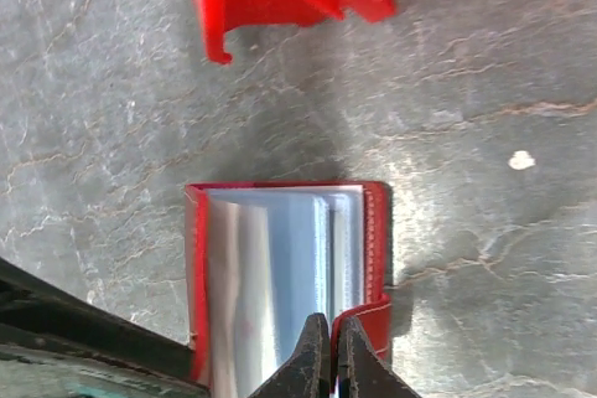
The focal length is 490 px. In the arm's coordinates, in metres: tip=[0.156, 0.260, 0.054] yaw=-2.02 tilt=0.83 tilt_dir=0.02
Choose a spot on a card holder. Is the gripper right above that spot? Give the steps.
Card holder: at (276, 283)
Where the gripper would land: (380, 303)
Offset right in the picture: about -0.036 m
Offset up in the picture: about 0.007 m
Picture right, in the arm's axes = (cos(yaw), sin(yaw)) = (cos(-2.02), sin(-2.02)) = (-0.434, -0.901)
Picture up, in the arm's axes = (-sin(yaw), cos(yaw)) = (0.901, -0.434)
Move = offset right * picture right + offset up * picture up = -0.036 * (-0.434, -0.901) + 0.007 * (0.901, -0.434) = (0.022, 0.029) m
Target = tip + move = (0.156, 0.260) + (0.022, 0.029) = (0.178, 0.289) m
Length of the move = sqrt(0.022^2 + 0.029^2) = 0.036 m
Lined up (within 0.02 m)? 0.036 >= 0.02, so no
